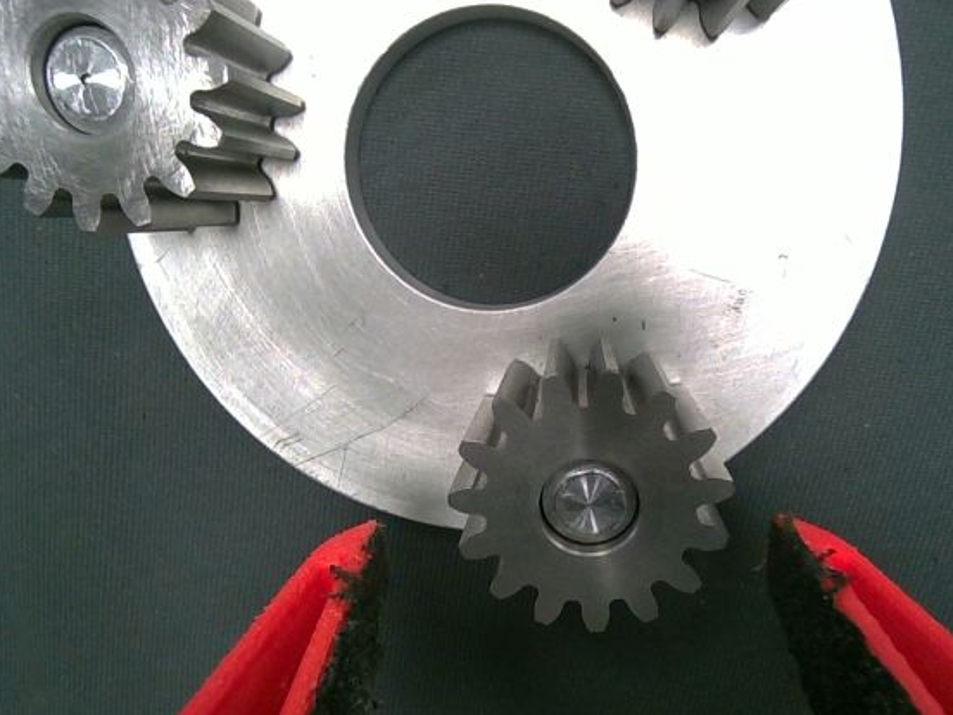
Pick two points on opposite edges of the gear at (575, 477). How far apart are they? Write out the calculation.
Physical size ~ 4.0 cm
Endpoints: (475, 419), (700, 550)
Size in the image = sqrt((700 - 475)**2 + (550 - 419)**2) = 260 px
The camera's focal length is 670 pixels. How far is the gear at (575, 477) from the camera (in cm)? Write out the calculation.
Distance from the camera = focal length * physical size / size in the image = 670 * 4.0 / 260 = 10.3 cm
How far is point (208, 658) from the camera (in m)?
0.152
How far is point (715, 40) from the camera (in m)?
0.110
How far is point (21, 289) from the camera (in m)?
0.135
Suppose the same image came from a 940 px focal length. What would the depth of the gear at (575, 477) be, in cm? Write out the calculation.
Distance from the camera = focal length * physical size / size in the image = 940 * 4.0 / 260 = 14.5 cm
